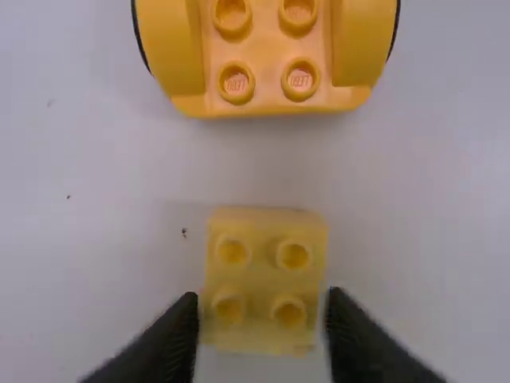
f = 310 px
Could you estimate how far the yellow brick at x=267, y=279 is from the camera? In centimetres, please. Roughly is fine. 8cm.
